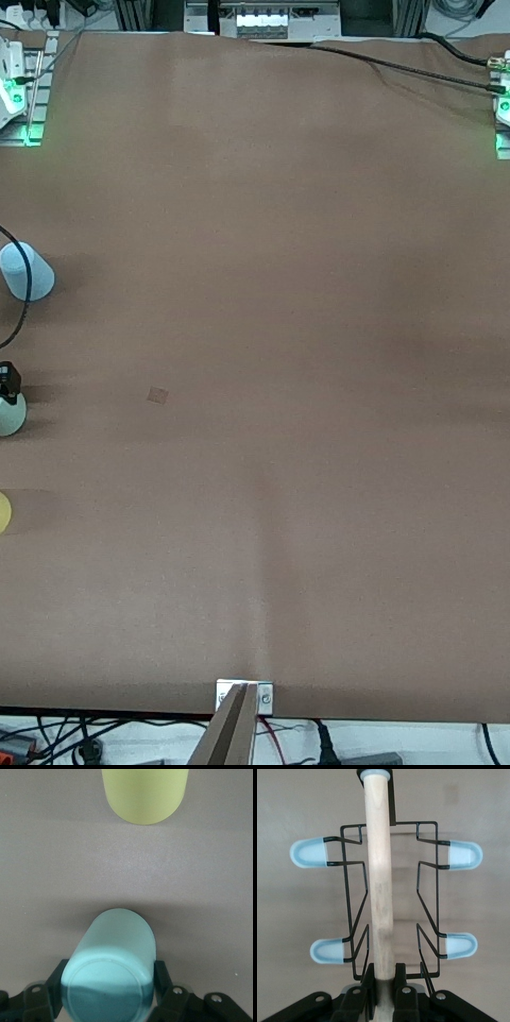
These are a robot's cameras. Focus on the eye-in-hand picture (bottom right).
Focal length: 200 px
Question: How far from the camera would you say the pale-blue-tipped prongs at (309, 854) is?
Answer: 6 inches.

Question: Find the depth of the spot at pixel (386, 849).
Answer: 5 inches.

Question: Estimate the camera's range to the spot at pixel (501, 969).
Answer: 14 inches.

